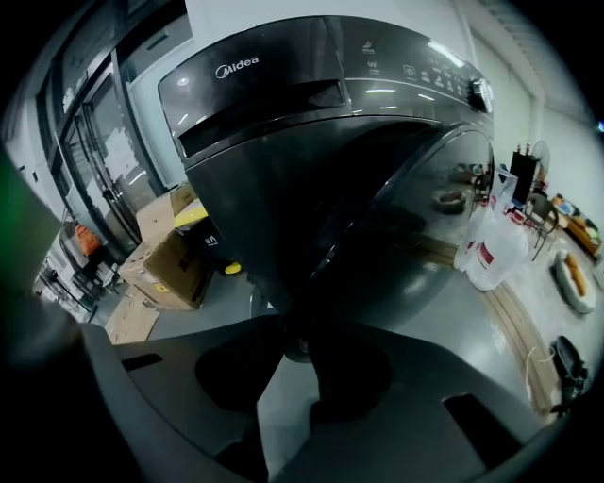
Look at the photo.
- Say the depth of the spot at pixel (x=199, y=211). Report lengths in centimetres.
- In camera coordinates, the spot at pixel (x=199, y=211) has a depth of 63.1 cm.
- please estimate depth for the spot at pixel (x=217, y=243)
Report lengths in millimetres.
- Seen from the camera, the spot at pixel (x=217, y=243) lies at a depth of 816 mm.
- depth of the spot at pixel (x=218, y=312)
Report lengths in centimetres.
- Seen from the camera, the spot at pixel (x=218, y=312) lies at a depth of 78.1 cm.
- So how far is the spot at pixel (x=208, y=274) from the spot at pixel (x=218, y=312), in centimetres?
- A straight line from the spot at pixel (x=208, y=274) to the spot at pixel (x=218, y=312) would be 37.1 cm long.
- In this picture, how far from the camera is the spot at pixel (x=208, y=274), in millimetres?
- Looking through the camera, the spot at pixel (x=208, y=274) is about 1014 mm away.
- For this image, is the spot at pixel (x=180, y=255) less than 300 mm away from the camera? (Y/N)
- N
